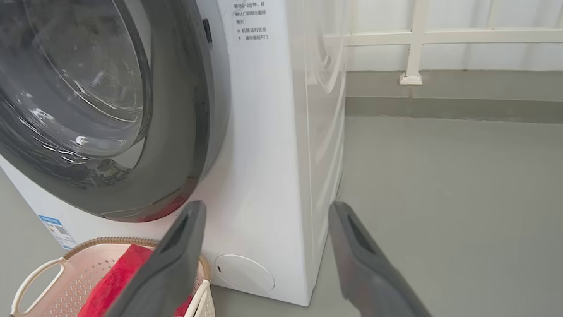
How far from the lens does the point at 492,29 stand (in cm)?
91.4

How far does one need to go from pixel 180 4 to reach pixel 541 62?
1179mm

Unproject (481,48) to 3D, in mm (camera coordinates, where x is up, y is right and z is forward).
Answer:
(346, 631, 1011)

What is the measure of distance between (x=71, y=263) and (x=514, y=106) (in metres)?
1.137

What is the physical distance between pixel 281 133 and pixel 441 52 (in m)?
0.952

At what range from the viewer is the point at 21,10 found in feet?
1.139

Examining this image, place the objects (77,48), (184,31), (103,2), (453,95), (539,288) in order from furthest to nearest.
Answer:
(453,95) → (539,288) → (77,48) → (103,2) → (184,31)

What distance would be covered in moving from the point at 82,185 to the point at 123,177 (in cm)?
8.7

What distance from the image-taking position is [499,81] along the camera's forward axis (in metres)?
0.992

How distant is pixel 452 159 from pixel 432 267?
358 millimetres

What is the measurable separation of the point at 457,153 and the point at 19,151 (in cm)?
93.4

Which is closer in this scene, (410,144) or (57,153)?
(57,153)

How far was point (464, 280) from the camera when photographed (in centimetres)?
52.7

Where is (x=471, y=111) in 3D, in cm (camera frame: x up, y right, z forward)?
(13.7, 55.3, 93.8)

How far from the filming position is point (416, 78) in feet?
3.290

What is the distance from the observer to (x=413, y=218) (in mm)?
656

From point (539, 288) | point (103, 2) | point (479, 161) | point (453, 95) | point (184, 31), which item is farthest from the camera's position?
point (453, 95)

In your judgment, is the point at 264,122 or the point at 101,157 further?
the point at 101,157

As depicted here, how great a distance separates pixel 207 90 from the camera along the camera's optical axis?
10.28 inches

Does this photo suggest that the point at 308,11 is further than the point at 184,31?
Yes

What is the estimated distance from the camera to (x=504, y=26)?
2.999 ft

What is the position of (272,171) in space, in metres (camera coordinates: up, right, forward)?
(-0.015, -0.011, 0.345)

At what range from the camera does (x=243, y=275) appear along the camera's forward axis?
1.587 feet
